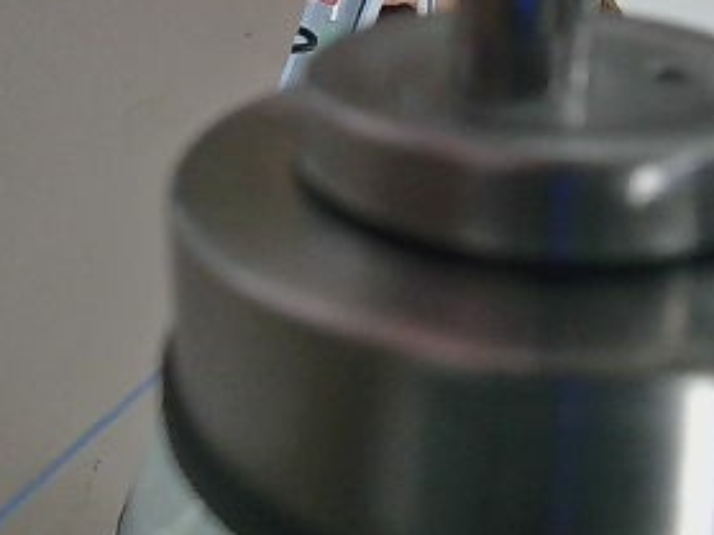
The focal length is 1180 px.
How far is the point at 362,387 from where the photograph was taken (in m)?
0.14

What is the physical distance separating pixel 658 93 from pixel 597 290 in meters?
0.04

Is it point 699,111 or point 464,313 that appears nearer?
point 464,313

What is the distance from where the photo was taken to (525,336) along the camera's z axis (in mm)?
137

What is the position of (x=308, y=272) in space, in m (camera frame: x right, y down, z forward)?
(-0.006, 0.001, 0.152)

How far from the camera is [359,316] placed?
0.469 feet

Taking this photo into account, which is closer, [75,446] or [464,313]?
[464,313]

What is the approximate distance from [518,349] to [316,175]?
0.04m

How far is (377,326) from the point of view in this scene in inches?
5.55

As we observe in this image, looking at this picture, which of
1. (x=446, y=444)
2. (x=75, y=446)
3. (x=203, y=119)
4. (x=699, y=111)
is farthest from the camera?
(x=75, y=446)

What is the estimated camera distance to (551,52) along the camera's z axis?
149 mm

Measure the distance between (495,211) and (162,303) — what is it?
486 millimetres

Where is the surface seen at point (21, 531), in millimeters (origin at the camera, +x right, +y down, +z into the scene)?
(-156, 121, 569)

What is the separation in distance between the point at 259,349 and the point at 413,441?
24 mm

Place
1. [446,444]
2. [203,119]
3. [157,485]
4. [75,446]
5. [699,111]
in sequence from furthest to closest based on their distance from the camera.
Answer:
[75,446] > [203,119] > [157,485] > [699,111] > [446,444]

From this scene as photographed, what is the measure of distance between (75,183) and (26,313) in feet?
0.18

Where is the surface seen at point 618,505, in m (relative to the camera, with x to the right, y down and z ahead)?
(0.030, 0.027, 0.138)

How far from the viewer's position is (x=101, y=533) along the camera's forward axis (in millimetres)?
726

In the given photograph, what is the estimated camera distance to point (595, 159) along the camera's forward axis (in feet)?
0.48

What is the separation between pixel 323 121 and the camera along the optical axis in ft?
0.54

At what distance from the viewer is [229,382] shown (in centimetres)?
15.8

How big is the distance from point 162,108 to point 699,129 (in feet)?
1.15

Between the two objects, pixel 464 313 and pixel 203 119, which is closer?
pixel 464 313
